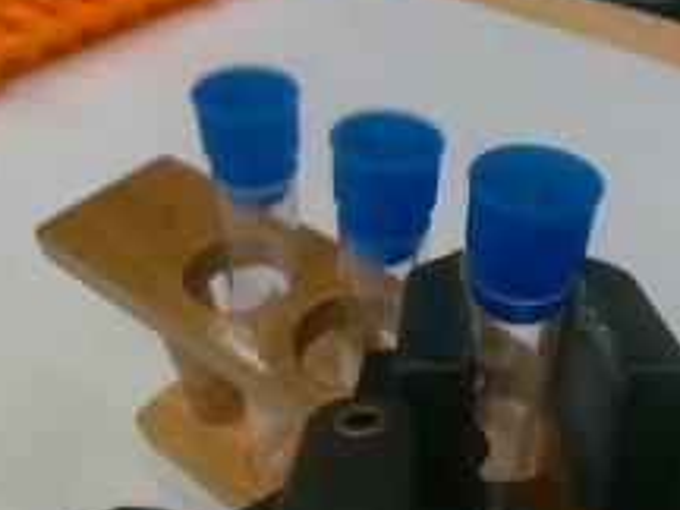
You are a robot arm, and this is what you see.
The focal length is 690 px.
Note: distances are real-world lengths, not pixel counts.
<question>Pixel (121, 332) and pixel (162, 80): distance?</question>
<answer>Approximately 17.5 cm</answer>
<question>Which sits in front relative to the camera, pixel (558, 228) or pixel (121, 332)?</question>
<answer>Pixel (558, 228)</answer>
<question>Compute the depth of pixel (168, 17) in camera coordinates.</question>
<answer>Approximately 43.2 cm</answer>
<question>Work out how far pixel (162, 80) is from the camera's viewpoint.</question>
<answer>Approximately 37.7 cm</answer>
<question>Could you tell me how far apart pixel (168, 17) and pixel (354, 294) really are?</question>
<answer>Approximately 38.2 cm</answer>
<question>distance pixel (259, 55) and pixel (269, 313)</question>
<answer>Approximately 28.7 cm</answer>
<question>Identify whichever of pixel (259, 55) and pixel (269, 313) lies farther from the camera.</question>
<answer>Pixel (259, 55)</answer>
